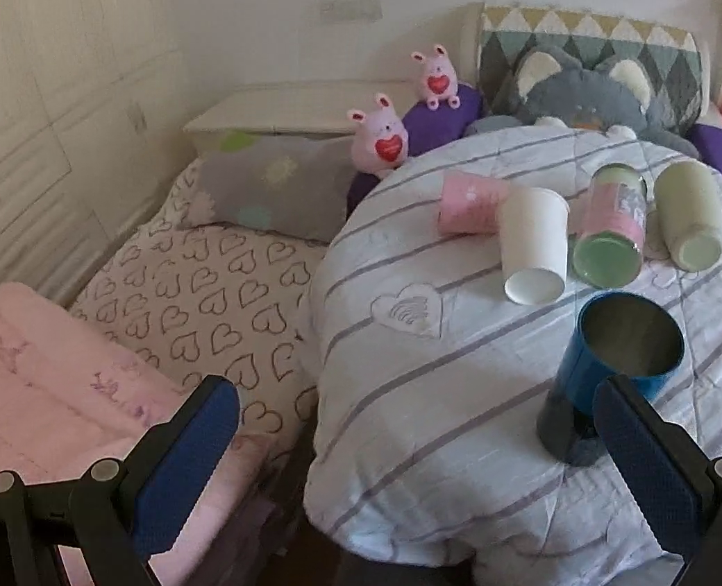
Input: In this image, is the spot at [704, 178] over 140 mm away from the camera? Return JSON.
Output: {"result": true}
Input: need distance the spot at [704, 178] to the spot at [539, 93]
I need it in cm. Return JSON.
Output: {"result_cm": 73.3}
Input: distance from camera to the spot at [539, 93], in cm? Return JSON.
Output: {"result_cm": 94.1}
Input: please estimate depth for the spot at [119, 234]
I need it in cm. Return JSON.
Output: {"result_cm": 173.2}
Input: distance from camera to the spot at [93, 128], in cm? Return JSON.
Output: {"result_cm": 145.1}
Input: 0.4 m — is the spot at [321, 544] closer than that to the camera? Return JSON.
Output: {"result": false}
